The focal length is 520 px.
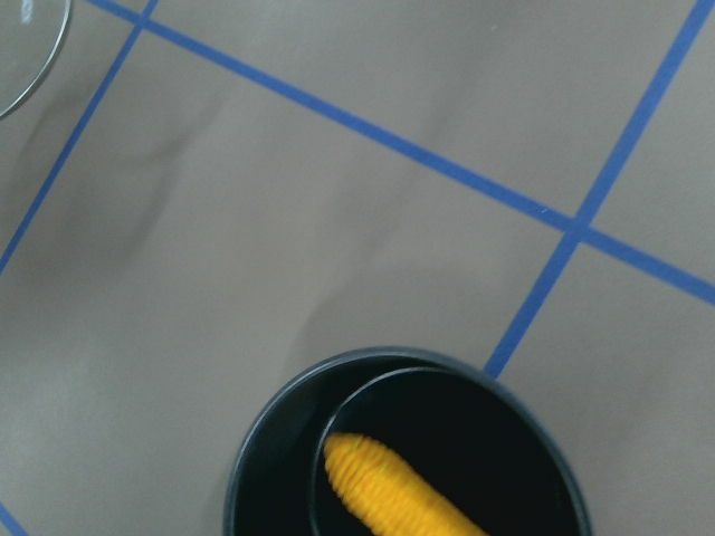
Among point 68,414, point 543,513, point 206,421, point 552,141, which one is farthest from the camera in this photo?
point 68,414

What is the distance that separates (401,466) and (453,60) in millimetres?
267

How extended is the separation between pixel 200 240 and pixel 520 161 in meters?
0.24

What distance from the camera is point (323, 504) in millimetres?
326

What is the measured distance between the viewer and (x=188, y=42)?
43.4 centimetres

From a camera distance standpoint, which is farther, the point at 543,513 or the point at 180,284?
the point at 180,284

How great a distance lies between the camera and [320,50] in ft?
1.28

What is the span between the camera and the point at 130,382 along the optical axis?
0.40 meters

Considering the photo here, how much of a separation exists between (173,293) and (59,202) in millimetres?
152

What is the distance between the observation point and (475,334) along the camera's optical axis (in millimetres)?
321

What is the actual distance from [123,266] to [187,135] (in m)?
0.12

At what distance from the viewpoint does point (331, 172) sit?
0.37 meters

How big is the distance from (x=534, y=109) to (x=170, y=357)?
0.31 meters

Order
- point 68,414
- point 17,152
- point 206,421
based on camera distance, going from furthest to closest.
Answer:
1. point 17,152
2. point 68,414
3. point 206,421

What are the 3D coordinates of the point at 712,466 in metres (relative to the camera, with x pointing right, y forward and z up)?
(0.187, 0.271, -0.106)

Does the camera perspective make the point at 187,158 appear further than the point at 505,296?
Yes

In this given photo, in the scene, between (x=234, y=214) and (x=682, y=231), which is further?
(x=234, y=214)

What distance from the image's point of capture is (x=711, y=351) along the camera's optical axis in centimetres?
27.9

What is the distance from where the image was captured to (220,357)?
1.230 ft

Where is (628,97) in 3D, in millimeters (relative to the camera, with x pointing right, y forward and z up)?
(166, 315, 103)

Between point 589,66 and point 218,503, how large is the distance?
380 millimetres

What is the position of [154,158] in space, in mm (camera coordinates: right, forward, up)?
(-167, 425, 89)

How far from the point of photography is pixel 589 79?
0.32m
